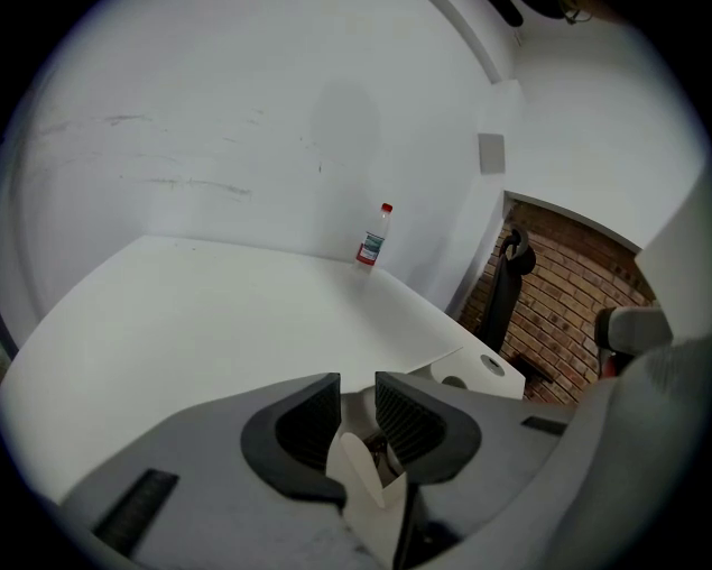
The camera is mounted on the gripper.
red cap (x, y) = (387, 208)
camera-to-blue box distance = Not in this picture.
